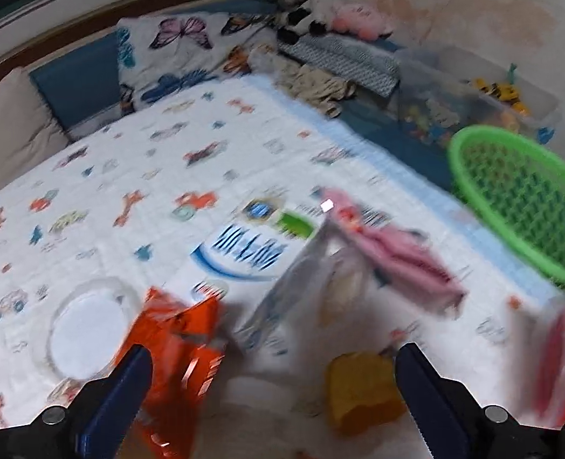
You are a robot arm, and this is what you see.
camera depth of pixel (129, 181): 34 centimeters
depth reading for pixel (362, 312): 22 centimeters
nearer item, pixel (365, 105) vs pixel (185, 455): pixel (185, 455)
